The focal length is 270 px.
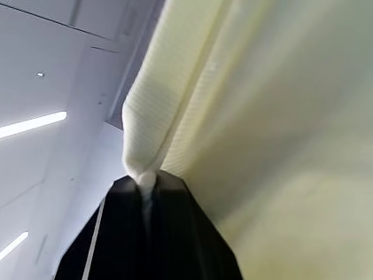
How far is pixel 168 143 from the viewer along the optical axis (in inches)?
3.31

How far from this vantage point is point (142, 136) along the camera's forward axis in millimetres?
82

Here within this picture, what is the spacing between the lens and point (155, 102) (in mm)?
82

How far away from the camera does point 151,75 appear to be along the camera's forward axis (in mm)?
80

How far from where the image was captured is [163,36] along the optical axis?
79 mm

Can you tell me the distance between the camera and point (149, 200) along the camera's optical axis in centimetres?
7.7

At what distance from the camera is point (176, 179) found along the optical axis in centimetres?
7.6

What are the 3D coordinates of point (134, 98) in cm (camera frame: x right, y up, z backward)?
(-1.6, 1.2, -8.2)

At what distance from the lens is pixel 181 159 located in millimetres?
87

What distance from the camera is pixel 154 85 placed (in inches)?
3.18
